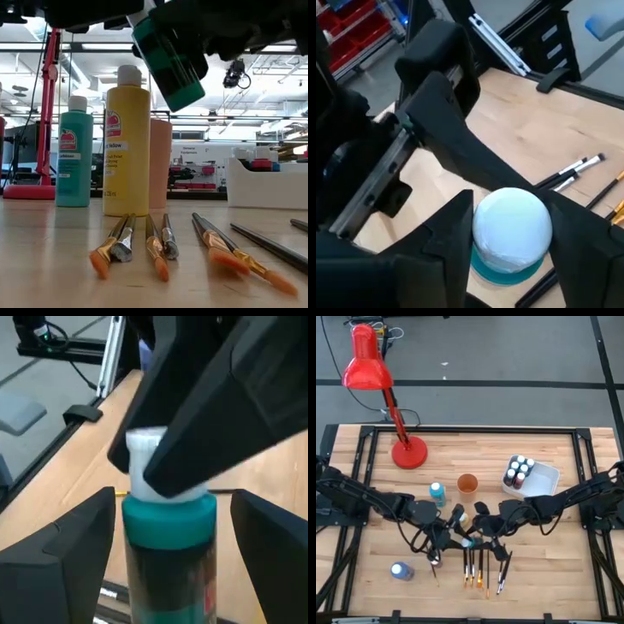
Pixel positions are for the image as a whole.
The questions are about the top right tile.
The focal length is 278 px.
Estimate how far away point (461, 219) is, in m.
0.079
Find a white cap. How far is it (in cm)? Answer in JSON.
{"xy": [511, 226], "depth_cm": 9.1}
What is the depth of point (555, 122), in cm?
38.9
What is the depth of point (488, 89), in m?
0.530
